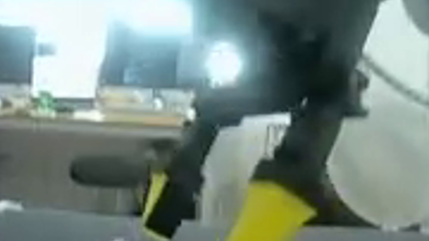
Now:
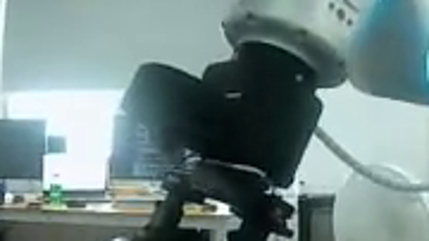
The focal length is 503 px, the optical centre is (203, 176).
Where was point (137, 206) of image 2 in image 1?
[126, 115]
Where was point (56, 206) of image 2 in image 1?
[44, 113]
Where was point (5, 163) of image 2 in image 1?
out of view
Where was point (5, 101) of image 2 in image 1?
out of view
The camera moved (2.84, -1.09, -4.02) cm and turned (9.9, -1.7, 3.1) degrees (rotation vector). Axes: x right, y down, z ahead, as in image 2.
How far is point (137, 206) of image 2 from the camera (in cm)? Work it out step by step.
Match in image 1: (126, 115)
Lens distortion: small
Without the rotation = (126, 115) rotated by (-9.9, 1.7, -3.1) degrees = (141, 206)
Shift in x = 141 - 137 = 4 px, too small to triangulate
Estimated depth: about 207.4 cm
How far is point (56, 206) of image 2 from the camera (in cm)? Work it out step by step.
Match in image 1: (44, 113)
Lens distortion: too large to triangulate
Estimated depth: about 209.1 cm
